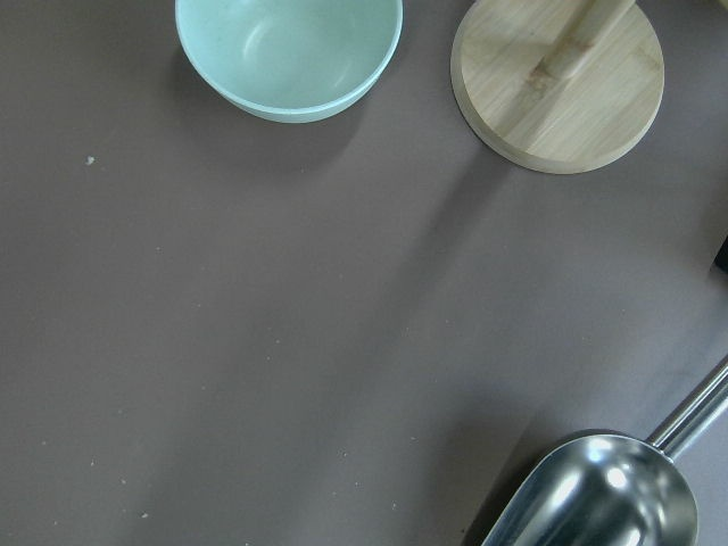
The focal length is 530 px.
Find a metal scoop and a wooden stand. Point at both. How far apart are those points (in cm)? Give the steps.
Metal scoop: at (605, 489), depth ≈ 31.5 cm
Wooden stand: at (560, 79), depth ≈ 35.9 cm
Offset in the image plane ≈ 26.3 cm
Depth offset = 35.9 − 31.5 = 4.4 cm
Total distance = √(offset in the image plane² + depth offset²) = √(26.3² + 4.4²) = 26.7 cm
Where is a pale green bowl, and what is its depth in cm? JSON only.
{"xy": [294, 61], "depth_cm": 36.0}
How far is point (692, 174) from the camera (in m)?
0.37
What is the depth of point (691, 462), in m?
0.34
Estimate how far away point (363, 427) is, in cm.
33.2
